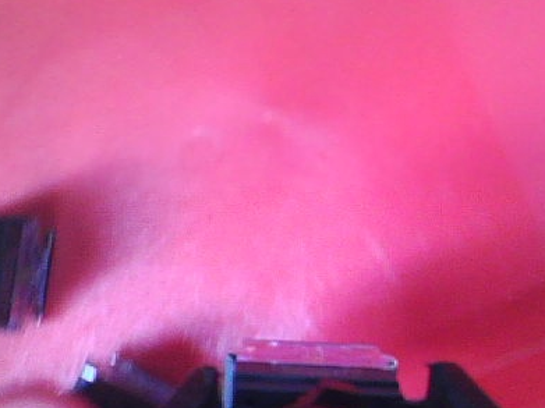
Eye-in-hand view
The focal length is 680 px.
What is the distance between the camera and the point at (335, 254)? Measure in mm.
242

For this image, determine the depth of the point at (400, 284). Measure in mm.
238

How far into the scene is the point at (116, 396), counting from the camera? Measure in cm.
21.2

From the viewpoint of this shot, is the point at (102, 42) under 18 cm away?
no

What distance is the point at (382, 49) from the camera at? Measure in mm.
251

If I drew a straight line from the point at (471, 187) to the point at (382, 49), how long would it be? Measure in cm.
6.0

